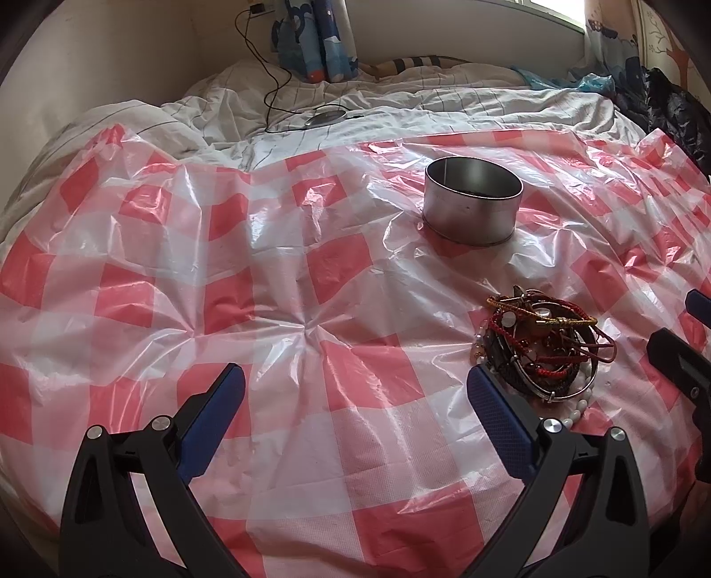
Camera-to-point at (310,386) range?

15.5 cm

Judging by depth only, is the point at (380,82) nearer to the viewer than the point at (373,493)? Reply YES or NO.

NO

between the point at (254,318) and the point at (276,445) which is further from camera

the point at (254,318)

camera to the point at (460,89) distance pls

58.3 cm

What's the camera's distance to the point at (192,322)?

22.3 cm

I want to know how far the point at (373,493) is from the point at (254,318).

16.4 cm

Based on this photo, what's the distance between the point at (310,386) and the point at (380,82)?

92.7 cm

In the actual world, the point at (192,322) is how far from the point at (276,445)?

15.3 cm

